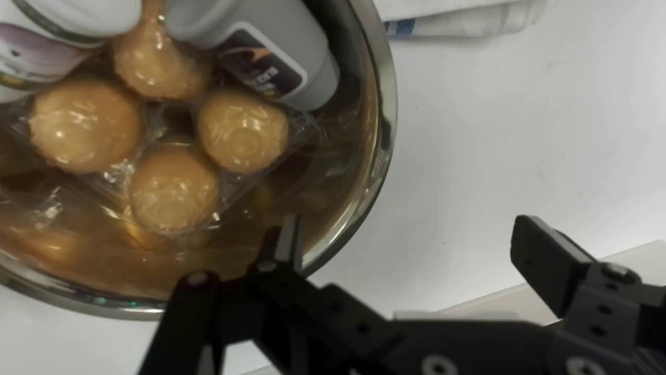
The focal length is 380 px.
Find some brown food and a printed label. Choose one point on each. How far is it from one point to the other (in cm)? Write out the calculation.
Brown food: pixel (243, 124), depth ≈ 15.3 cm
Printed label: pixel (251, 56), depth ≈ 13.0 cm
Offset in the image plane ≈ 2.1 cm
Depth offset = 15.3 - 13.0 = 2.3 cm
Total distance = √(offset in the image plane² + depth offset²) = √(2.1² + 2.3²) = 3.1 cm
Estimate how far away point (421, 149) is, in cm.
25.8
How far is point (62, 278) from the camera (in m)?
0.170
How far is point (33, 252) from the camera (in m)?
0.172
